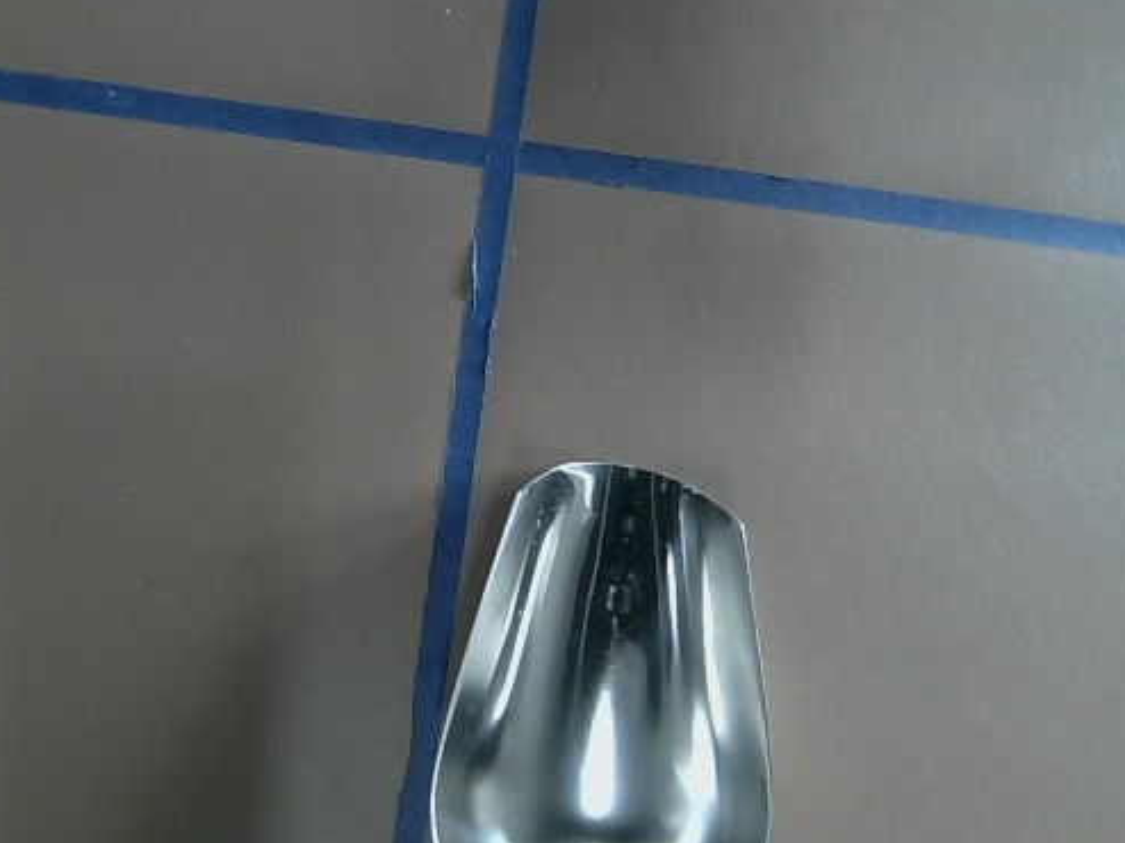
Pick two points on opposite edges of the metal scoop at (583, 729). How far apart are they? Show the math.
Physical size: about 9.9 cm
Endpoints: (449, 699), (771, 771)
Size in pixels = sqrt((771 - 449)^2 + (771 - 699)^2) = 330 px
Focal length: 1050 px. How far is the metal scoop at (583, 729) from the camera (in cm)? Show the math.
Distance = focal length * physical size / size in pixels = 1050 * 9.9 / 330 = 31.5 cm
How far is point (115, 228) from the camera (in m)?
0.329
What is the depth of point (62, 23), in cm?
32.7
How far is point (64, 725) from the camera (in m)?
0.333
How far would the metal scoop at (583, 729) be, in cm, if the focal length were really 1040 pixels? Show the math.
Distance = focal length * physical size / size in pixels = 1040 * 9.9 / 330 = 31.2 cm
